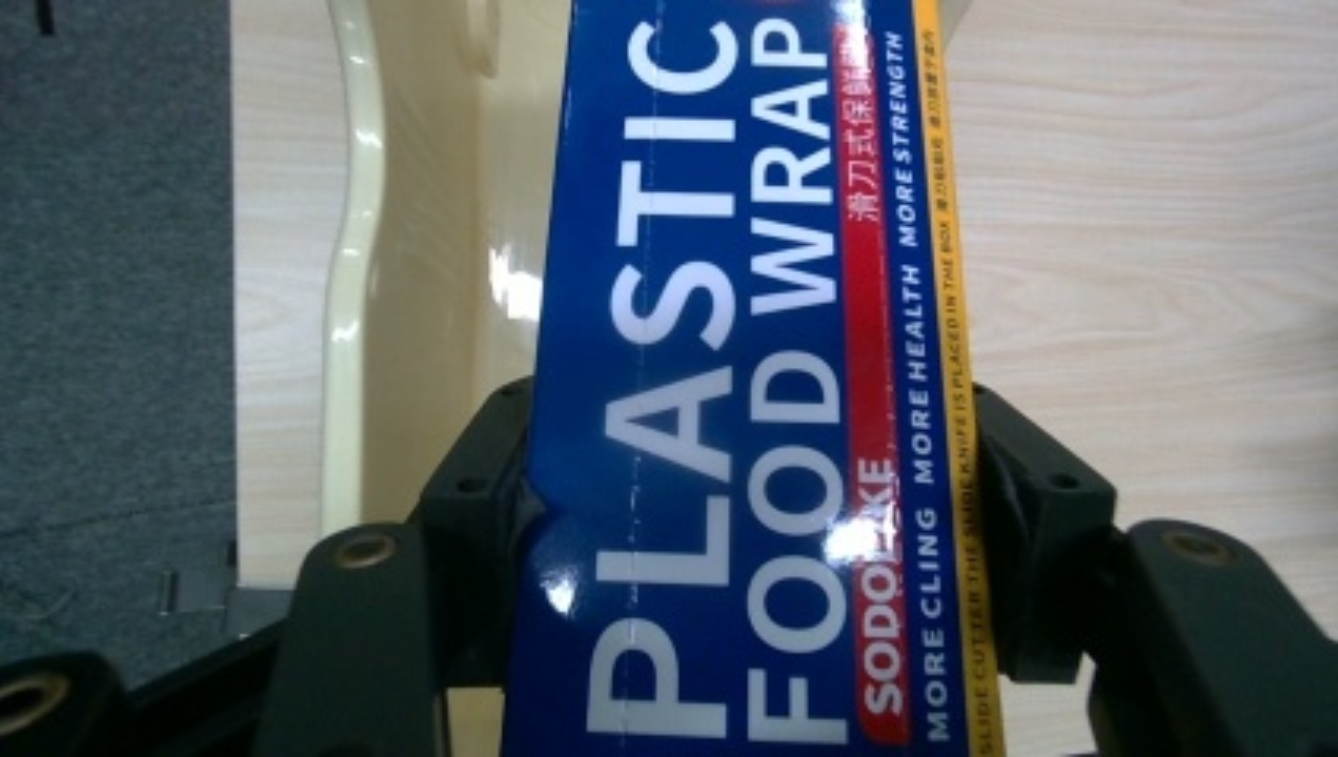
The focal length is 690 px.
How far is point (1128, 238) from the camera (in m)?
0.385
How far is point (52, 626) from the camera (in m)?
0.927
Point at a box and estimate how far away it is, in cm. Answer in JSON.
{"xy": [758, 380], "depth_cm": 8.5}
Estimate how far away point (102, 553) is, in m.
0.936
